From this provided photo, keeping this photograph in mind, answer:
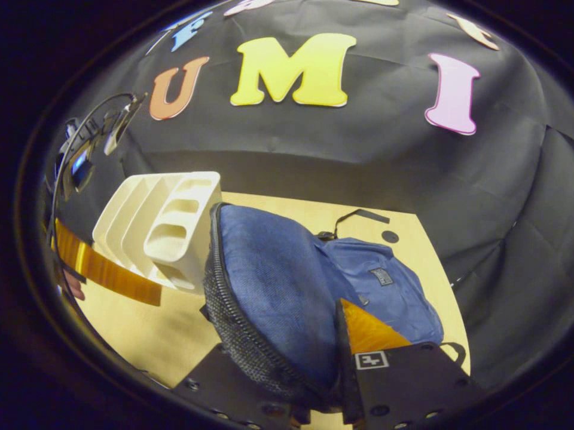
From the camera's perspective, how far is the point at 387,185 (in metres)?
0.590

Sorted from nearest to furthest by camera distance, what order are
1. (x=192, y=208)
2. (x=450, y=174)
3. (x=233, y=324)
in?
(x=233, y=324), (x=192, y=208), (x=450, y=174)

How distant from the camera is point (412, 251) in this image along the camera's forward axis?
482mm

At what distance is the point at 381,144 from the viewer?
1.661ft

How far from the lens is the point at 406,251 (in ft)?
1.586

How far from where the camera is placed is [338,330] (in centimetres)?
9.2

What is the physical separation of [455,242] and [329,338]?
837 millimetres

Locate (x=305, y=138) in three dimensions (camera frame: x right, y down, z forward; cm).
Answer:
(4.8, -27.0, 57.1)

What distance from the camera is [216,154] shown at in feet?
2.224

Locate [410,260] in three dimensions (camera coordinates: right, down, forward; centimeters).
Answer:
(33.9, 13.7, 45.5)

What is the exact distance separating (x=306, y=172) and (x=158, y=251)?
1.667ft

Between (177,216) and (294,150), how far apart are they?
411 mm

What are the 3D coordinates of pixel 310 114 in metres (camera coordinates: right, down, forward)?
(0.055, -0.346, 0.522)

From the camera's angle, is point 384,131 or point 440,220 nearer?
point 384,131

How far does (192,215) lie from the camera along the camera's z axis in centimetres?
39.3

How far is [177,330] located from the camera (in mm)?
282

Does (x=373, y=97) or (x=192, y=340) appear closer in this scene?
(x=192, y=340)

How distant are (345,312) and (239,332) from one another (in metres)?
0.080

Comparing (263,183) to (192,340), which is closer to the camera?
(192,340)

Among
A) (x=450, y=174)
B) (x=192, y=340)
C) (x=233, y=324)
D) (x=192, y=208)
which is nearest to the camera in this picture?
(x=233, y=324)

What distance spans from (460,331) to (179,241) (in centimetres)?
65.4

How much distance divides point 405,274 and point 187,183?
0.555 meters

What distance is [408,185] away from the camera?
0.562 metres
